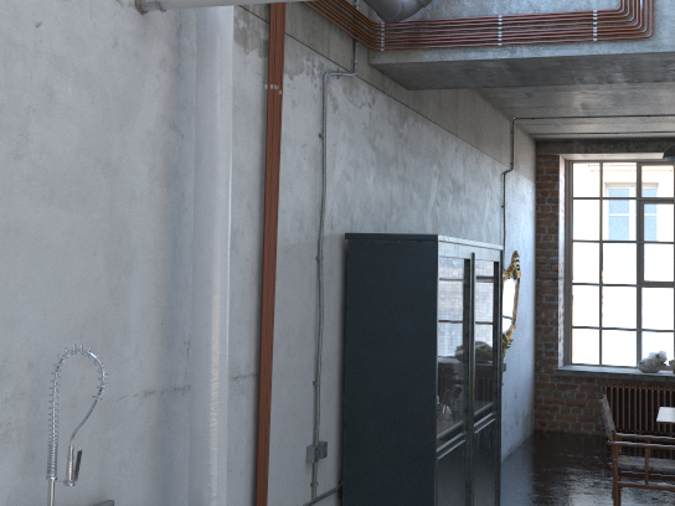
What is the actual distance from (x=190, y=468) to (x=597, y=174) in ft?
40.3

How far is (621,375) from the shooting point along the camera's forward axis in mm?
14687

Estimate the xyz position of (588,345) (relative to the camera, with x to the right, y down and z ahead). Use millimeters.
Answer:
(3477, 1270, 15662)

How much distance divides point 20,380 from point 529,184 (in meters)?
11.6

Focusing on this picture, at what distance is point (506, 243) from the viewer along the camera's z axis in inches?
502

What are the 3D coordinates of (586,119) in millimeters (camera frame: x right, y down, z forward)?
(2901, -1565, 12986)

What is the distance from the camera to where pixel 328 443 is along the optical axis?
6.52 m

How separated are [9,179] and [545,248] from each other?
1233 centimetres

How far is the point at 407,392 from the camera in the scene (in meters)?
6.52

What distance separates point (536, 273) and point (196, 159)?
37.1 feet

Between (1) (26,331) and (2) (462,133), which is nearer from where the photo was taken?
(1) (26,331)

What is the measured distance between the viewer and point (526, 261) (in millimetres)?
14298

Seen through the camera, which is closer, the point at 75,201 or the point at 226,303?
the point at 75,201

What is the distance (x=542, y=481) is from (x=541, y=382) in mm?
3795

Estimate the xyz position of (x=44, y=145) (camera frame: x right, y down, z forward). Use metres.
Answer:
(-0.96, -0.35, 3.55)

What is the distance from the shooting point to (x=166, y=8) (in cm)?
413

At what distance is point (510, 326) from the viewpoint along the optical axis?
12.7 m

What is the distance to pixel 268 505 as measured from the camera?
18.4 ft

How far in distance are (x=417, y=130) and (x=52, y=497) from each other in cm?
554

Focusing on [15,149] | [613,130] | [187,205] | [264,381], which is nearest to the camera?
[15,149]

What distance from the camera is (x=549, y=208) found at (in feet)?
49.5

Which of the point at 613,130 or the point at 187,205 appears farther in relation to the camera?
the point at 613,130

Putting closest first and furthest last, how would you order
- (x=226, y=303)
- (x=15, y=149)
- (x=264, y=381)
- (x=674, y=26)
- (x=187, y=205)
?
(x=15, y=149)
(x=226, y=303)
(x=187, y=205)
(x=264, y=381)
(x=674, y=26)
